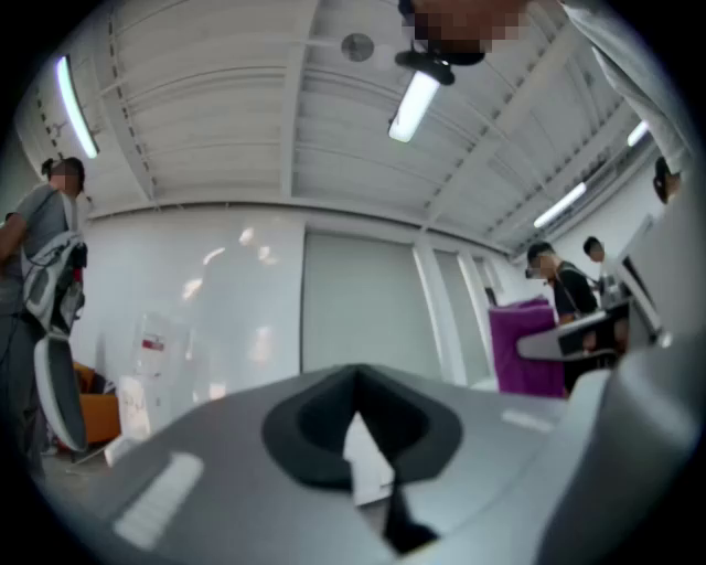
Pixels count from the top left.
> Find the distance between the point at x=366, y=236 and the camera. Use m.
Looks like 2.217 m.
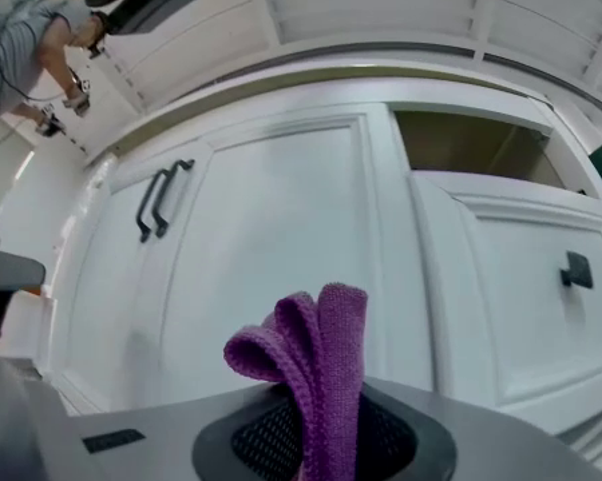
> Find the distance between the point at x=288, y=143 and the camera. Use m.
Looks like 0.247 m.
